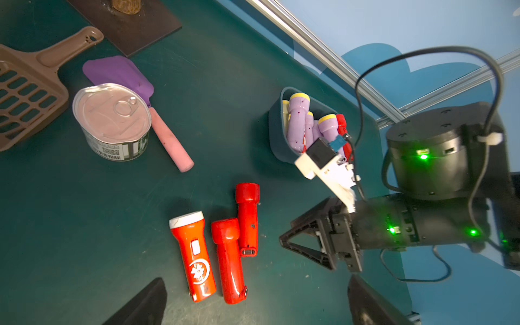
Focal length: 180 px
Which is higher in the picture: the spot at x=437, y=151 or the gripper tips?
The spot at x=437, y=151

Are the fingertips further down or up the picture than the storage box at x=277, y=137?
Down

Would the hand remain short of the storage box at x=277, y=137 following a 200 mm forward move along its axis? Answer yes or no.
Yes

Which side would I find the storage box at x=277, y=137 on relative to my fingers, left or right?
Right

